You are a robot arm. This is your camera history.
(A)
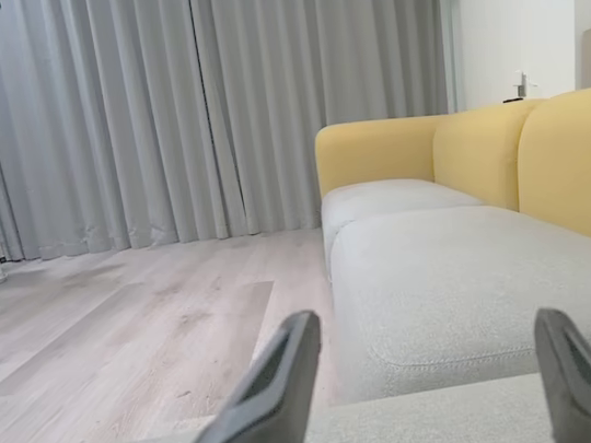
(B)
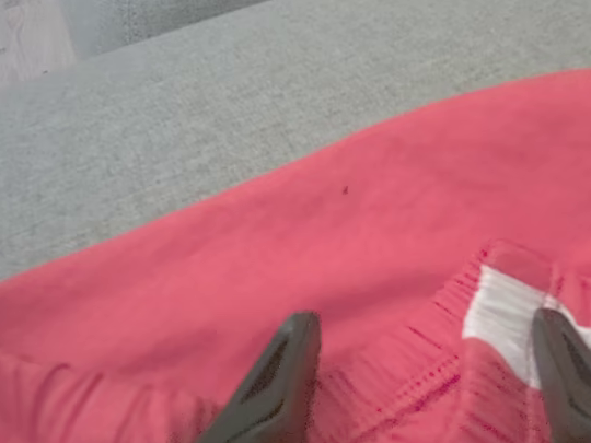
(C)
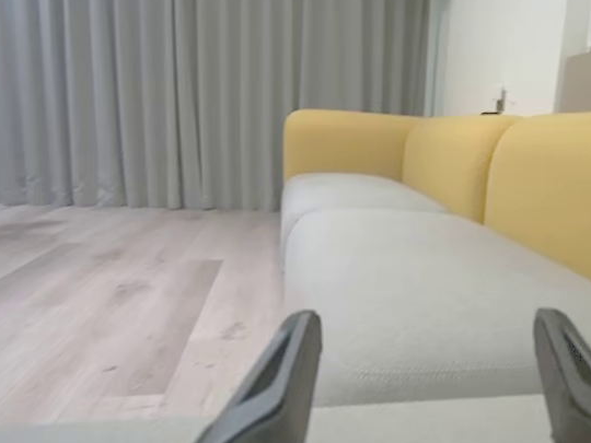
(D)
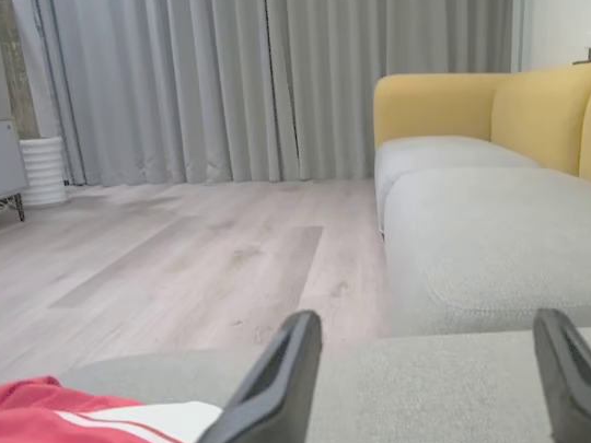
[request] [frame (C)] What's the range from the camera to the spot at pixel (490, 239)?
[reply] Roughly 1.21 meters.
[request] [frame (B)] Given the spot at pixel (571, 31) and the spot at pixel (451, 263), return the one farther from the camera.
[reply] I'd go with the spot at pixel (571, 31).
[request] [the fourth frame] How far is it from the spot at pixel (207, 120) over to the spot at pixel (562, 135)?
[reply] approx 2.60 meters
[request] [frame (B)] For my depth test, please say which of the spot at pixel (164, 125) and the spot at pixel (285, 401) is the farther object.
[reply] I think the spot at pixel (164, 125).
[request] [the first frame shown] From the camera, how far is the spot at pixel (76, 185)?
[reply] I'd estimate 3.80 meters.
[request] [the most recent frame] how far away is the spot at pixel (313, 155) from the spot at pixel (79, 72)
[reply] Roughly 1.51 meters in a straight line.
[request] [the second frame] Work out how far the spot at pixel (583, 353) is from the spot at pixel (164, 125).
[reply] approx 0.14 meters
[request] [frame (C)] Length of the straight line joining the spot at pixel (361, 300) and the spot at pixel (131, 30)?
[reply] Estimated: 3.23 meters.
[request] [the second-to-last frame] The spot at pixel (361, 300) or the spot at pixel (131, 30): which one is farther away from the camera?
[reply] That's the spot at pixel (131, 30).
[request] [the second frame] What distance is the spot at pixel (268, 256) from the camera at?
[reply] Somewhere near 0.12 meters.
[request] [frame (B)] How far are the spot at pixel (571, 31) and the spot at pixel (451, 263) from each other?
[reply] About 0.11 meters, straight-line.
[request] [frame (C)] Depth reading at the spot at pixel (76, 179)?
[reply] 3.70 meters, roughly.
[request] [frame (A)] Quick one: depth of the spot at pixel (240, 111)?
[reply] Roughly 3.73 meters.
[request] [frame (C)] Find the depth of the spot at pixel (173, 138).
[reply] 3.69 meters or so.
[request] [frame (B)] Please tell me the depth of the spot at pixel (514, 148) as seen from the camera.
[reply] The spot at pixel (514, 148) sits about 0.11 meters away.
